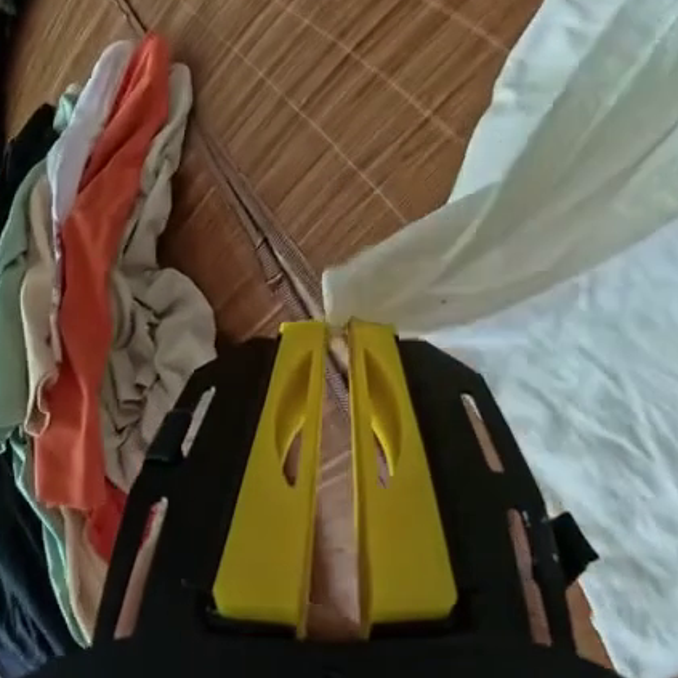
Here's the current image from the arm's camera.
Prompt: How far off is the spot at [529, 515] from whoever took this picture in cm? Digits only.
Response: 7.3

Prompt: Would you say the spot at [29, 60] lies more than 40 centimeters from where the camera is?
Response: yes

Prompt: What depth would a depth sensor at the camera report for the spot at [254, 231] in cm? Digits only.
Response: 35.7

